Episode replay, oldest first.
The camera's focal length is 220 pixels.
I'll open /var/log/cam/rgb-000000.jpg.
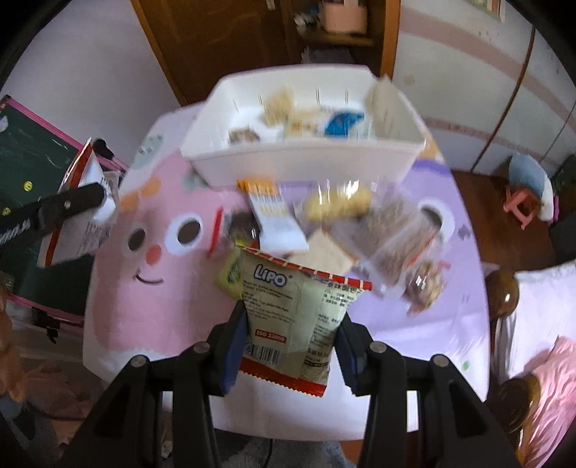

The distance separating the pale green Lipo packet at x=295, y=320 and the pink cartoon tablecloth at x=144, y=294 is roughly 27 centimetres.
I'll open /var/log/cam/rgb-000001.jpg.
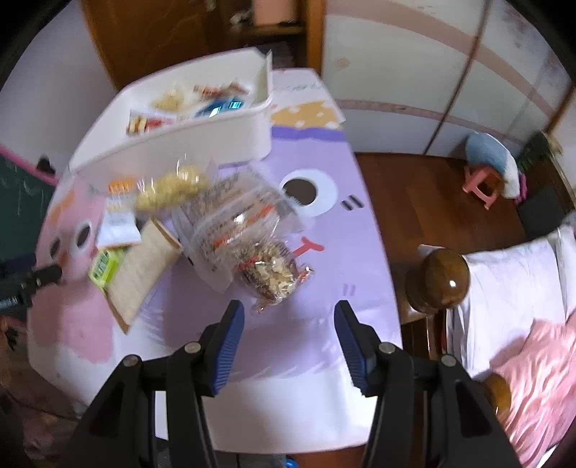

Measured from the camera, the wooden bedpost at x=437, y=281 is 30 centimetres away.
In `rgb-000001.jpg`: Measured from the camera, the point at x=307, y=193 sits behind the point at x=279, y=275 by 6 centimetres.
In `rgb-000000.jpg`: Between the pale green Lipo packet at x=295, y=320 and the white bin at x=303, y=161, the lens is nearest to the pale green Lipo packet.
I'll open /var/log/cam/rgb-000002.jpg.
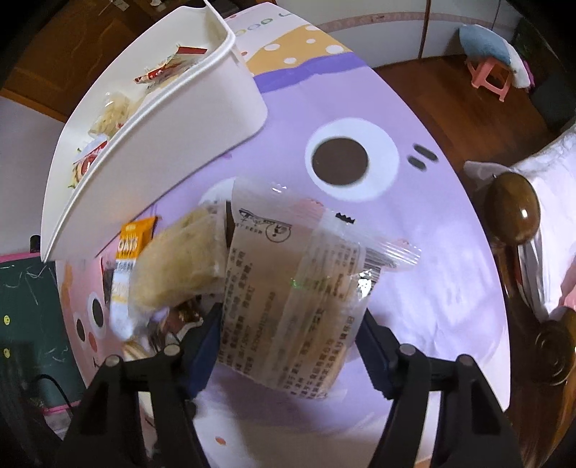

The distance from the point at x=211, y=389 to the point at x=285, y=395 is 7 centimetres.
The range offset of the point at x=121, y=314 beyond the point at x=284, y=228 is 3 centimetres.
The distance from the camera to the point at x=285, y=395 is 14 centimetres.
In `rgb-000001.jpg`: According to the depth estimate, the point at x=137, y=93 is 29 centimetres from the camera.
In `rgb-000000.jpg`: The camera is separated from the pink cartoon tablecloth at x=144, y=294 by 27 centimetres.
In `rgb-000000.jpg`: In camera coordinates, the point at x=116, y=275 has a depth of 29 centimetres.
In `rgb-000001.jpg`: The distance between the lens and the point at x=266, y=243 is 18 centimetres.
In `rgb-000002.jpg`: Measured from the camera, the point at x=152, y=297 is 13 centimetres away.
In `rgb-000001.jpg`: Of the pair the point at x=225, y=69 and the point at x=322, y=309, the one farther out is the point at x=225, y=69.
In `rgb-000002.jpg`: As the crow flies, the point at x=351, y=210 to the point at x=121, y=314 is 19 centimetres.
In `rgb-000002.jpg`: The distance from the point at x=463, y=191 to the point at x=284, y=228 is 13 centimetres.
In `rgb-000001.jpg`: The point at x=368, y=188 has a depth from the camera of 106 centimetres.
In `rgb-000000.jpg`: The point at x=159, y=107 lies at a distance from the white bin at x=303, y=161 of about 144 centimetres.
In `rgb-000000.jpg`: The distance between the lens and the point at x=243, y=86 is 35 centimetres.
